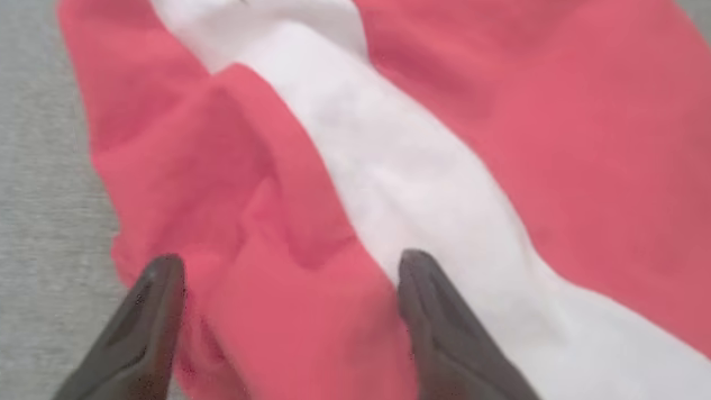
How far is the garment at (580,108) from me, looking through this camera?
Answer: 14.0 centimetres
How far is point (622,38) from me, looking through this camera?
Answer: 14.6 centimetres
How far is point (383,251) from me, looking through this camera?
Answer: 10.6 centimetres
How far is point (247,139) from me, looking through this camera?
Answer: 11.0 centimetres
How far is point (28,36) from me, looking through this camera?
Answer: 16.6 centimetres
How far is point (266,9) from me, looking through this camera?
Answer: 12.3 centimetres
